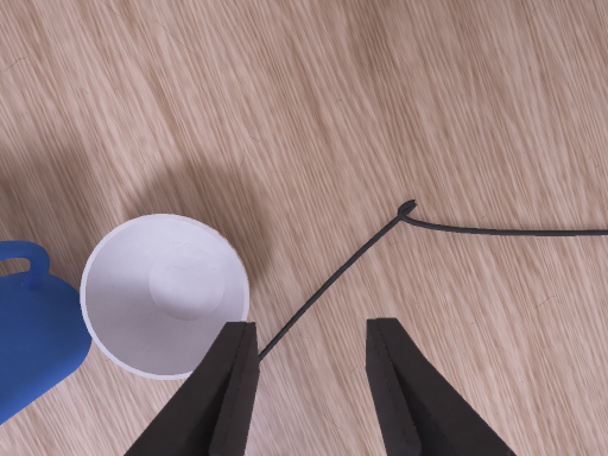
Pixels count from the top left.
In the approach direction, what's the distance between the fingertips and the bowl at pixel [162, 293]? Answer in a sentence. Depth-wise, along the approach, the bowl at pixel [162, 293] lies in front of the fingers by 139 millimetres.
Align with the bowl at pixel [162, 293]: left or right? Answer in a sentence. Relative to my fingers, the bowl at pixel [162, 293] is on my left.
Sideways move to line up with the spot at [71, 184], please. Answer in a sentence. Laterally, the spot at [71, 184] lies away from the gripper tips by 168 millimetres left.
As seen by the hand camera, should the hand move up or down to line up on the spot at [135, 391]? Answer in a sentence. In the wrist camera frame, the gripper points at the spot at [135, 391] by going down.
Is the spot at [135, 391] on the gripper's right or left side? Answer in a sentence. Compared with the jaws, the spot at [135, 391] is off to the left.
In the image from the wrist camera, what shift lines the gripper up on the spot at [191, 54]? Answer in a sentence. The lateral and vertical move bringing the gripper in line with the spot at [191, 54] is 81 millimetres left and 107 millimetres up.
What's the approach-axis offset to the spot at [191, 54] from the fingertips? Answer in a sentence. Along the tool axis, the spot at [191, 54] sits beyond the tool tip by 180 millimetres.
